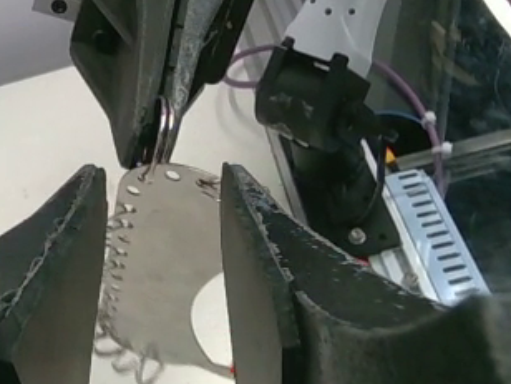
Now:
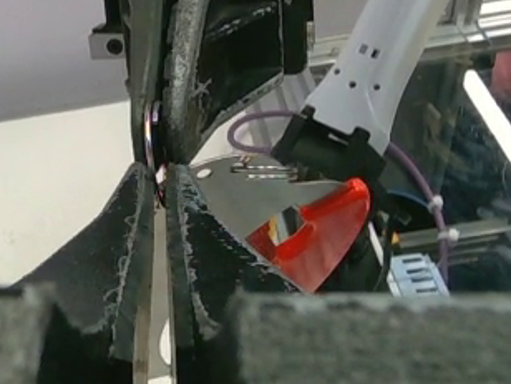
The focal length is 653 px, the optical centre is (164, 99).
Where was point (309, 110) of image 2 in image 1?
[289, 41]
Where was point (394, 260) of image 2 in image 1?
[389, 177]
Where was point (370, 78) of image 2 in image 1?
[345, 4]
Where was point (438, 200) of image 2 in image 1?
[431, 115]
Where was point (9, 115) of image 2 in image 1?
[14, 77]
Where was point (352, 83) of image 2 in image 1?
[328, 10]
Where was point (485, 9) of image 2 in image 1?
out of view
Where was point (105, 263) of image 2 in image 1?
on the gripper
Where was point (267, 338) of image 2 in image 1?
on the gripper
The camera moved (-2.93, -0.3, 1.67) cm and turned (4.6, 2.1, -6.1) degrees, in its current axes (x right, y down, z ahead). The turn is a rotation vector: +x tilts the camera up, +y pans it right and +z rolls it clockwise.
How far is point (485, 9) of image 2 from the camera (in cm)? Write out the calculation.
Same point in image 1: out of view, so can't triangulate
Depth ≈ 82.5 cm
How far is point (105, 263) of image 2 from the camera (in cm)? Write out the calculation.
Same point in image 1: it moves with the camera, so can't triangulate
Depth ≈ 8.8 cm
